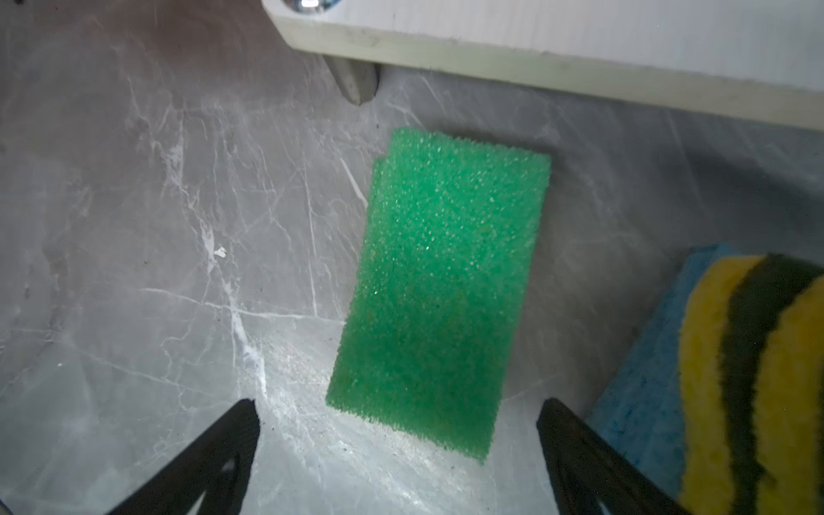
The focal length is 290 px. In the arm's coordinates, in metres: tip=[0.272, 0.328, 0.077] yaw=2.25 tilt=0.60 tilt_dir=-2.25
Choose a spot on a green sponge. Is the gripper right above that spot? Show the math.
Green sponge: pixel (439, 290)
Spot straight below the gripper: (407, 390)
Gap right in the image ≈ 0.012 m
Gap up in the image ≈ 0.038 m
Image right, in the arm's axes = (cos(yaw), sin(yaw)) = (cos(2.25), sin(2.25)) = (-0.628, 0.778)
Image up, in the arm's axes = (-sin(yaw), cos(yaw)) = (-0.778, -0.628)
Move = gap right * image right + gap up * image up = 0.012 * (-0.628, 0.778) + 0.038 * (-0.778, -0.628) = (-0.037, -0.015) m
New position = tip + move = (0.272, 0.328) + (-0.037, -0.015) = (0.235, 0.313) m
Distance to move = sqrt((-0.037)^2 + (-0.015)^2) = 0.040 m
Lined up (within 0.02 m)? 0.040 >= 0.02, so no
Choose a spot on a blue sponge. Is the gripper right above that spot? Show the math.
Blue sponge: pixel (646, 379)
Spot straight below the gripper: (407, 390)
Gap right in the image ≈ 0.101 m
Gap up in the image ≈ 0.001 m
Image right, in the arm's axes = (cos(yaw), sin(yaw)) = (cos(2.25), sin(2.25)) = (-0.628, 0.778)
Image up, in the arm's axes = (-sin(yaw), cos(yaw)) = (-0.778, -0.628)
Move = gap right * image right + gap up * image up = 0.101 * (-0.628, 0.778) + 0.001 * (-0.778, -0.628) = (-0.064, 0.078) m
New position = tip + move = (0.272, 0.328) + (-0.064, 0.078) = (0.208, 0.406) m
Distance to move = sqrt((-0.064)^2 + 0.078^2) = 0.101 m
Lined up (within 0.02 m)? 0.101 >= 0.02, so no
